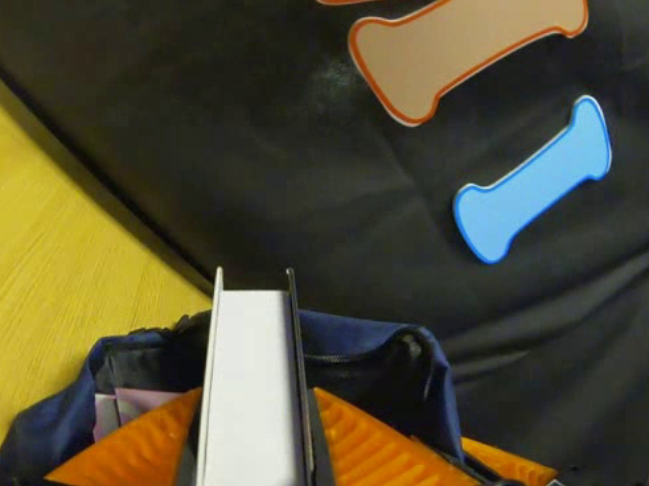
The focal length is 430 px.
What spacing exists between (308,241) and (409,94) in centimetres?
23.1

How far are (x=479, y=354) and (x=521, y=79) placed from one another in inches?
21.10

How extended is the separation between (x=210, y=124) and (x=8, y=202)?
0.21 m

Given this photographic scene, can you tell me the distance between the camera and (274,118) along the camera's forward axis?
39.1 cm

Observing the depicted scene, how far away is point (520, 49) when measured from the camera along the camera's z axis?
38.0 centimetres

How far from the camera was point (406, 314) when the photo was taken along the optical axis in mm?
640

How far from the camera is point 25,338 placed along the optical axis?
0.26m

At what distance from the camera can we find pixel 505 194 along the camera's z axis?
533 millimetres

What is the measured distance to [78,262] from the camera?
0.36 metres

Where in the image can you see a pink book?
(120, 408)

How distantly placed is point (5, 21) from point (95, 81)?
0.13 meters

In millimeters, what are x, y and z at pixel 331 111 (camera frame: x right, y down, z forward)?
(9, -146, 398)

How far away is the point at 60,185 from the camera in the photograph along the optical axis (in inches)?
14.89

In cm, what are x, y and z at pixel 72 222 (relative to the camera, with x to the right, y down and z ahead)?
(-25.4, -2.0, 37.4)

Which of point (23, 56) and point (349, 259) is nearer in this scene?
point (23, 56)

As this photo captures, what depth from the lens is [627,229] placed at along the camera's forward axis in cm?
64.9

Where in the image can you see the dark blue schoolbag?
(405, 366)

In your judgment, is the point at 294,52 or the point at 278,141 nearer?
the point at 294,52

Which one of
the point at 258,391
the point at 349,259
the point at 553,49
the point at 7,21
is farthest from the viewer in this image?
the point at 349,259
